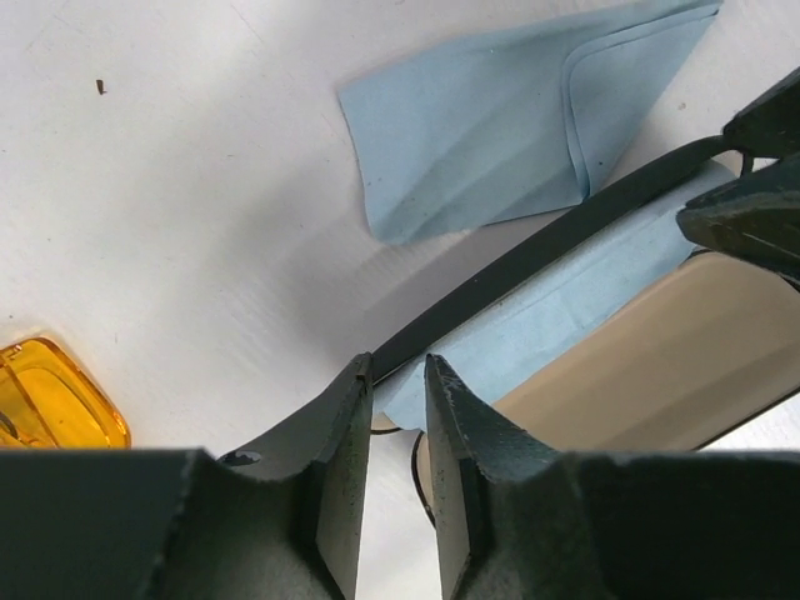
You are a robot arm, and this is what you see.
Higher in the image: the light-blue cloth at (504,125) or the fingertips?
the light-blue cloth at (504,125)
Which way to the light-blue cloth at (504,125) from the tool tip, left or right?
right
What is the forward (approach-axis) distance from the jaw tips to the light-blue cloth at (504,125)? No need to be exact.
about 3 in
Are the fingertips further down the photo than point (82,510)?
no
